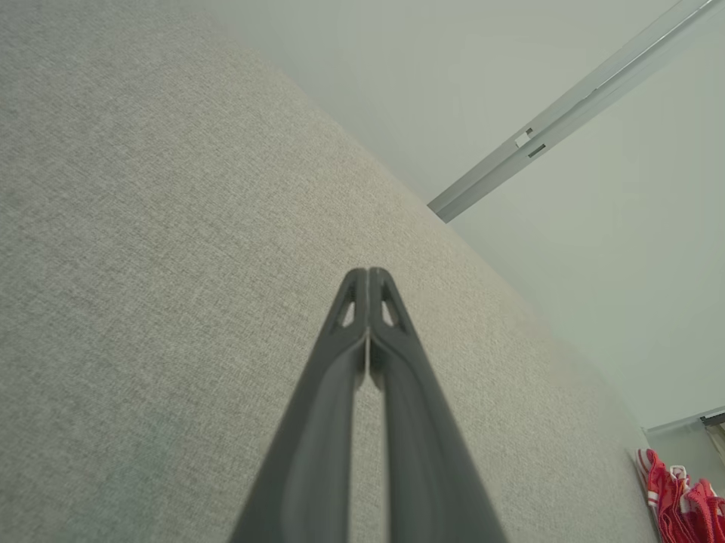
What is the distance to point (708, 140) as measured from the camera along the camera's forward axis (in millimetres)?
595

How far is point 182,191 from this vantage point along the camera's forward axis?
0.197 m

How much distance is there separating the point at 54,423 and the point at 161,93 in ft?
0.647

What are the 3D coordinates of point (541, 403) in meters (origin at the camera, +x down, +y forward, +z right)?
(0.128, 0.358, 0.174)

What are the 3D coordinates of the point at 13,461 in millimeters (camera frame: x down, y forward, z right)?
(59, 107, -108)

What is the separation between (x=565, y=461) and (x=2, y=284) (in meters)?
0.408

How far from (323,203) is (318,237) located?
3.8 centimetres

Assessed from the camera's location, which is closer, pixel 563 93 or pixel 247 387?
pixel 247 387

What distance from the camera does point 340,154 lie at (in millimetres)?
350

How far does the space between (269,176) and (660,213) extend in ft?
2.553

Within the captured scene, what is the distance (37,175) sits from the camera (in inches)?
5.91

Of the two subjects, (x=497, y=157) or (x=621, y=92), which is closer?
(x=621, y=92)

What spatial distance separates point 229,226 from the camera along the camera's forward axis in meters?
0.207

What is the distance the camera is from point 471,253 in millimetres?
456

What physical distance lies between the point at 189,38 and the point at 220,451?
301mm

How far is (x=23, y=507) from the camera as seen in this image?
0.104 meters

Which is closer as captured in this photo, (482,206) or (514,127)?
(514,127)

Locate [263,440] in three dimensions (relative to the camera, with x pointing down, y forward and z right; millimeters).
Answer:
(75, 164, -44)

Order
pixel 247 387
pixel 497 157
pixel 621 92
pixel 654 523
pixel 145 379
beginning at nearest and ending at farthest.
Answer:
1. pixel 145 379
2. pixel 247 387
3. pixel 654 523
4. pixel 621 92
5. pixel 497 157

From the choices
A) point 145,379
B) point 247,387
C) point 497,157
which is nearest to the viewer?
point 145,379

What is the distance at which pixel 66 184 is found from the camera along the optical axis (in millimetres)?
157

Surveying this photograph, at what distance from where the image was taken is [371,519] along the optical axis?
7.17 inches

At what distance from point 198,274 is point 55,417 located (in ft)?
0.262
